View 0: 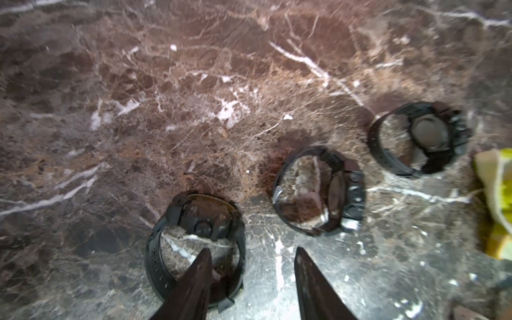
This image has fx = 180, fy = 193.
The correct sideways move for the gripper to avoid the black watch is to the left.
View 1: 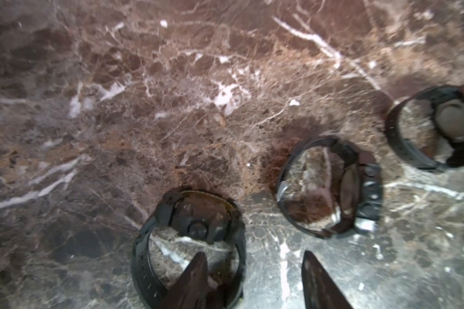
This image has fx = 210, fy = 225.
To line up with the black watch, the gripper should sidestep right.
